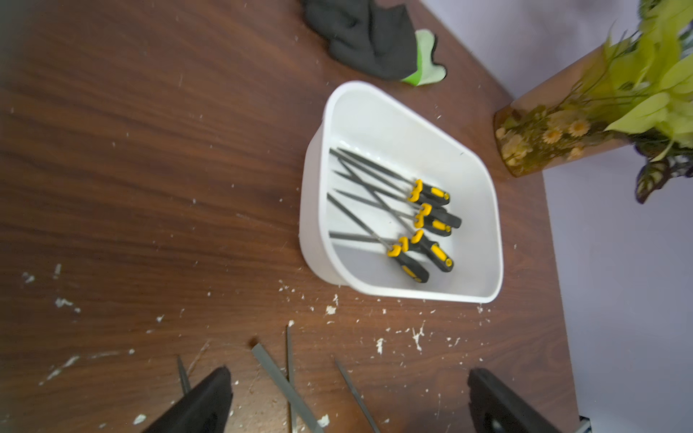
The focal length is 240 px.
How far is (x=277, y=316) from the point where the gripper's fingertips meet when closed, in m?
0.117

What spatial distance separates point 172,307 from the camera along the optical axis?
0.160 metres

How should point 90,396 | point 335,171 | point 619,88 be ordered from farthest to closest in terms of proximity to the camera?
point 619,88
point 335,171
point 90,396

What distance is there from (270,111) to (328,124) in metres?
0.082

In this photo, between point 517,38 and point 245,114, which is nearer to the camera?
point 245,114

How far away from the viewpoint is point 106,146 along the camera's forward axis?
15.5 cm

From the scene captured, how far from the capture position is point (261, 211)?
20.3cm

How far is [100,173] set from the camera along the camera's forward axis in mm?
151

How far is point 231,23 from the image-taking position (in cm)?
21.6

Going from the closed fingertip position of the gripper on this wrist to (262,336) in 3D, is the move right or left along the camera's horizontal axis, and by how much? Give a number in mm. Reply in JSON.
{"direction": "left", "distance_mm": 65}

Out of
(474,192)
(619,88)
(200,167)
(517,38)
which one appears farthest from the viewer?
(517,38)

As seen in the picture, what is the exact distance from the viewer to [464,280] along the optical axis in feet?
0.976

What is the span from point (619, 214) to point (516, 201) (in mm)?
253

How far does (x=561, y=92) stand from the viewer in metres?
0.421

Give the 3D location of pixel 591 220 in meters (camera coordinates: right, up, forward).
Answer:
(0.577, 0.034, 0.573)

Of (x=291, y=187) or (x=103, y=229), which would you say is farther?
(x=291, y=187)

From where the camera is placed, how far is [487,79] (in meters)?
0.522

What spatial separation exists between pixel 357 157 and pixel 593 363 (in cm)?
69.7

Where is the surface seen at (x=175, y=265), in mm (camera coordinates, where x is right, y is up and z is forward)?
(-117, -19, 165)

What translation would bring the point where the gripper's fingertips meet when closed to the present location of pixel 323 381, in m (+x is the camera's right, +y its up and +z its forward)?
(-0.021, -0.067, 0.114)

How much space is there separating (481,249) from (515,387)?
0.253 metres

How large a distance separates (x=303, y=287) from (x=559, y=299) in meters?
0.644

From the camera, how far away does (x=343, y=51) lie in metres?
0.266

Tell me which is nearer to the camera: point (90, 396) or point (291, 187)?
point (90, 396)

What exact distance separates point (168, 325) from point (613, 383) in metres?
0.808

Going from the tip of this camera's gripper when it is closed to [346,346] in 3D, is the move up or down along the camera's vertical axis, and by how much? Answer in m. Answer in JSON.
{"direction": "down", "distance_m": 0.047}

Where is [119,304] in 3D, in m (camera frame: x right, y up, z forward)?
(-0.137, -0.039, 0.146)
